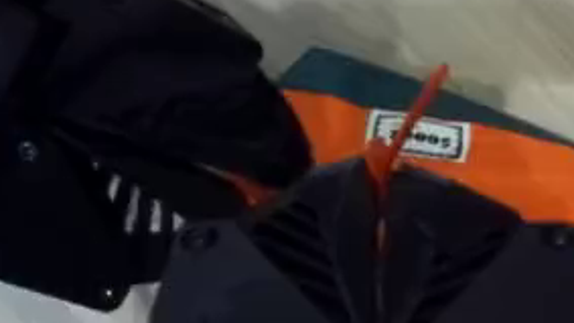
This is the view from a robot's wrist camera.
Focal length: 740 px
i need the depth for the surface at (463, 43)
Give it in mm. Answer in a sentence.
Along the camera's viewing axis, the surface at (463, 43) is 299mm out.
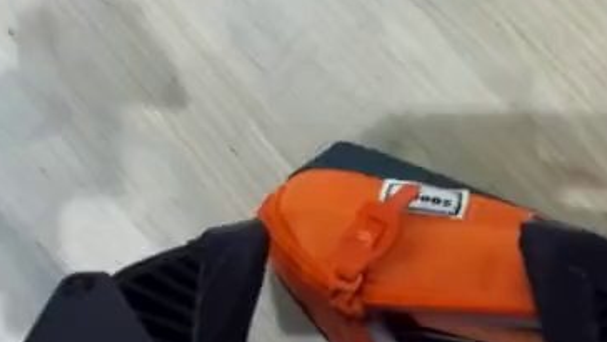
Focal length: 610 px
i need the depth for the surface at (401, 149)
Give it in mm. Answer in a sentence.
Along the camera's viewing axis, the surface at (401, 149) is 299mm out.
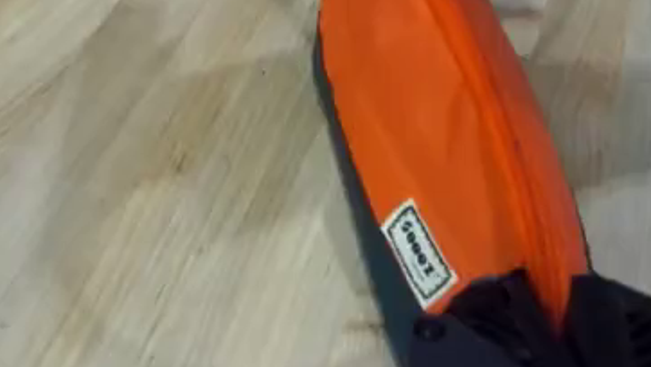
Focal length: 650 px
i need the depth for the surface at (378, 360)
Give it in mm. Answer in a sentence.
Along the camera's viewing axis, the surface at (378, 360) is 257mm out.
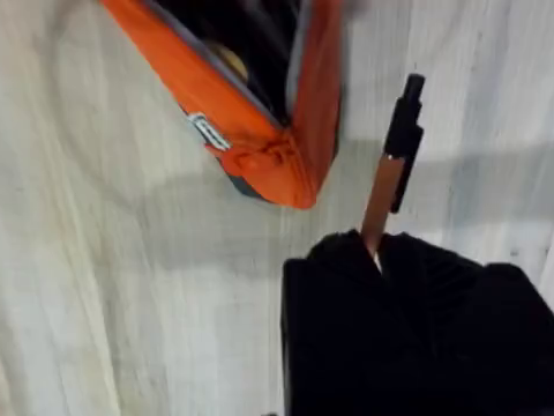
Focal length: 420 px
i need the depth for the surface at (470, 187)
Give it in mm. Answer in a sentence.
Along the camera's viewing axis, the surface at (470, 187) is 319mm out.
